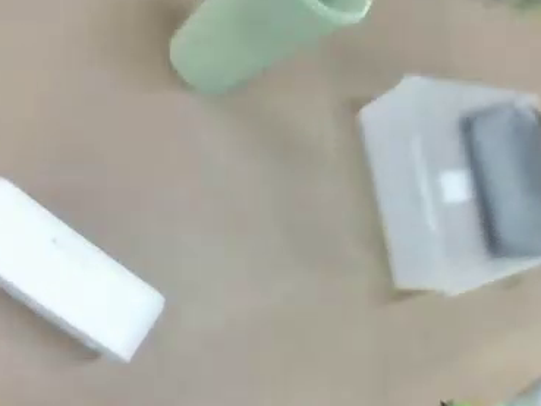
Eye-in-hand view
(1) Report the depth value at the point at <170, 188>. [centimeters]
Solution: about 42.3 centimeters
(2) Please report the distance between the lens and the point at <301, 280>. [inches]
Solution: about 18.6 inches
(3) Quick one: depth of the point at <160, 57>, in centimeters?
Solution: about 44.2 centimeters
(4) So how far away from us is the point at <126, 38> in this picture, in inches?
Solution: about 16.9 inches
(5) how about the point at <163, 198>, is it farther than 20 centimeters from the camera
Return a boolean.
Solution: true
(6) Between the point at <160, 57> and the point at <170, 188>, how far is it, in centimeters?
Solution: about 11.7 centimeters
